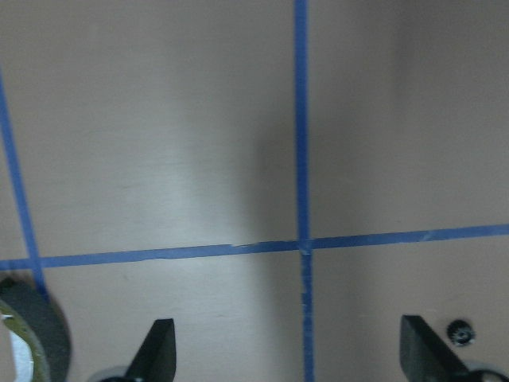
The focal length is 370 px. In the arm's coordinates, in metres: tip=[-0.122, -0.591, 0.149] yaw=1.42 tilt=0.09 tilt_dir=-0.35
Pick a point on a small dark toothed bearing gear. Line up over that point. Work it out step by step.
Small dark toothed bearing gear: pixel (460, 332)
Spot straight below the gripper: (275, 221)
Gap right in the picture ≈ 0.165 m
Gap up in the picture ≈ -0.105 m
Picture right, in the arm's axes = (cos(yaw), sin(yaw)) = (cos(1.42), sin(1.42)) = (0.150, 0.989)
Picture up, in the arm's axes = (-sin(yaw), cos(yaw)) = (-0.989, 0.150)
Move = gap right × picture right + gap up × picture up = 0.165 × (0.150, 0.989) + (-0.105) × (-0.989, 0.150) = (0.129, 0.147) m
Goal = tip + move = (-0.122, -0.591) + (0.129, 0.147) = (0.007, -0.444) m
Length of the move = √(0.129² + 0.147²) = 0.196 m
Lined up already (within 0.02 m)? 0.196 ≥ 0.02, so no
